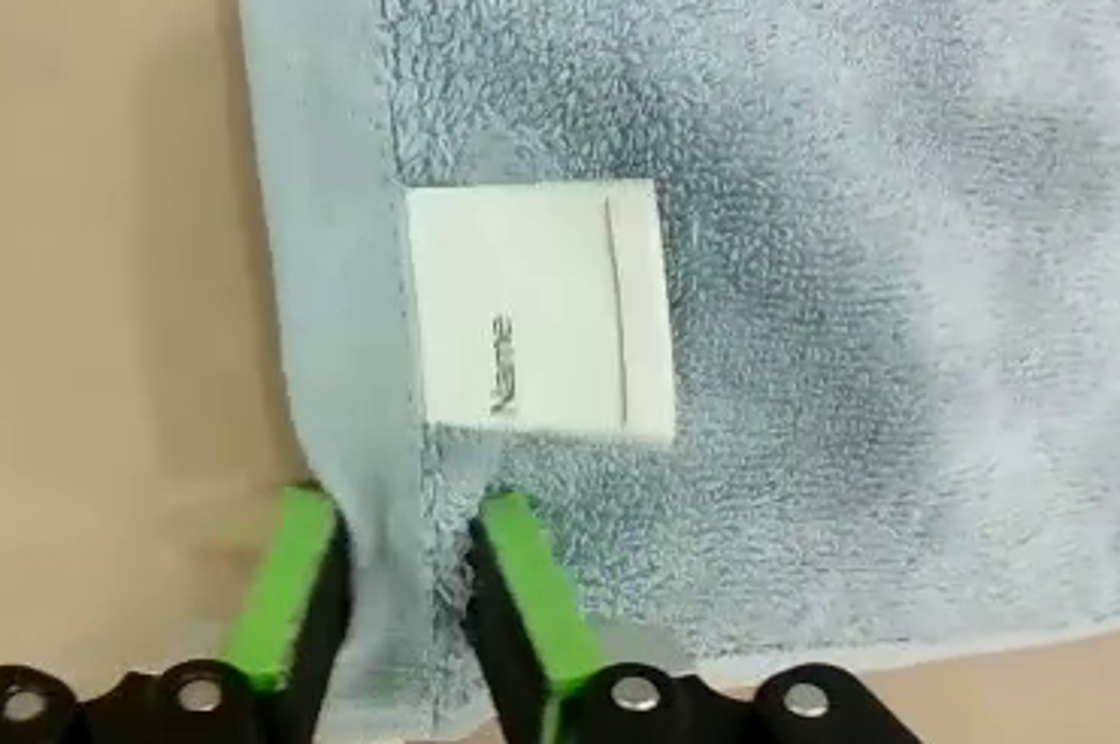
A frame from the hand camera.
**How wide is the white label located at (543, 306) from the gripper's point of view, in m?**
About 0.032 metres

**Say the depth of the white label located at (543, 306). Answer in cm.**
About 13.8 centimetres

